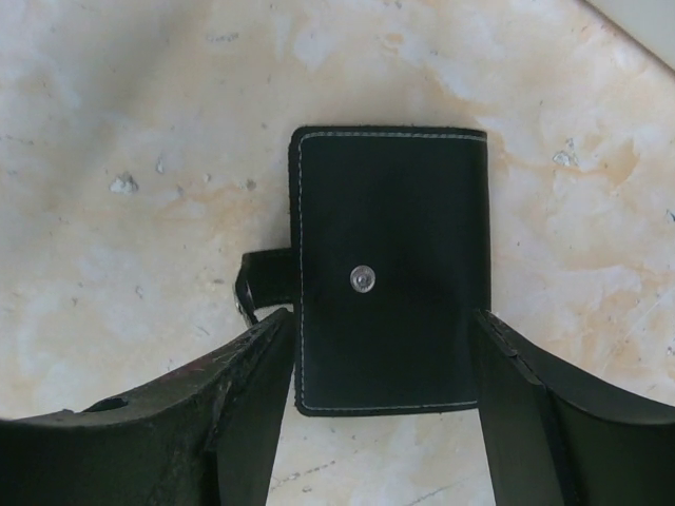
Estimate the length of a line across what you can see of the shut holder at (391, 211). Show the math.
Physical size ≈ 10.4 cm
Edges: (362, 127), (362, 415)
Size in pixels = 415 − 127 = 288 px
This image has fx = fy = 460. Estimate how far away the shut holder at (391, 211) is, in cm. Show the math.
Distance = focal length × physical size / size in pixels = 460 × 10.4 / 288 = 16.6 cm
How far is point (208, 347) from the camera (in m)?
0.174
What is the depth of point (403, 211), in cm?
16.2
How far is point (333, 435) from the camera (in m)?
0.185
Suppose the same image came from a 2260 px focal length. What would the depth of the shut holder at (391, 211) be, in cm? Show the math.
Distance = focal length × physical size / size in pixels = 2260 × 10.4 / 288 = 81.6 cm
